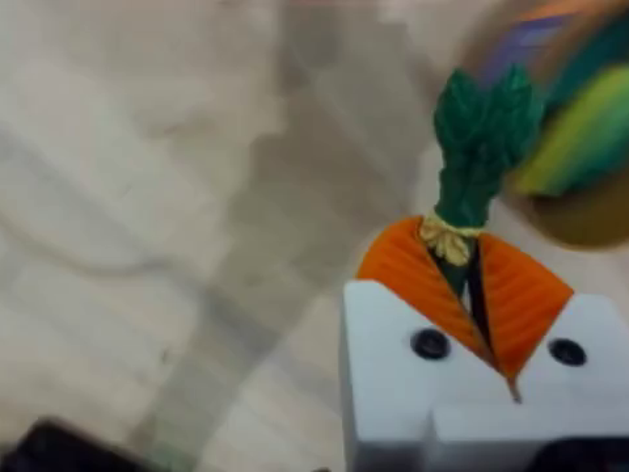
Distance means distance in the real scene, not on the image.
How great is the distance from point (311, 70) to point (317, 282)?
0.493 feet

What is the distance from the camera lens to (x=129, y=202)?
0.307 metres

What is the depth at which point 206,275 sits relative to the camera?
33.6 cm

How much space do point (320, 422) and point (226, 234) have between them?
18.9 cm

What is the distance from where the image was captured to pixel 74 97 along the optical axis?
0.917ft

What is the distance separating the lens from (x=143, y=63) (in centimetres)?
27.9

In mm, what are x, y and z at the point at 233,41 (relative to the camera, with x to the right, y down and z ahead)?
(-47, -115, 284)

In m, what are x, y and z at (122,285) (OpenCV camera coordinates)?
(-0.129, 0.033, 0.326)

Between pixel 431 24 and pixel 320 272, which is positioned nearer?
pixel 431 24

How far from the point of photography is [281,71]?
0.969ft

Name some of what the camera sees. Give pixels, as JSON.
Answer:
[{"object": "vegetable", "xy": [481, 144]}]

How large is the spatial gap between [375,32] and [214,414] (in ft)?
0.998

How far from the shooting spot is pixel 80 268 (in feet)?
1.037

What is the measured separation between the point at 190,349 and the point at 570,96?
0.297 m

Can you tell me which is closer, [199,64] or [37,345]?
[199,64]

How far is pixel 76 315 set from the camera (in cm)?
32.7

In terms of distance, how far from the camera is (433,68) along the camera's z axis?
0.312m

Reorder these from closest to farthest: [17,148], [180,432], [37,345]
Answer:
[17,148] < [37,345] < [180,432]
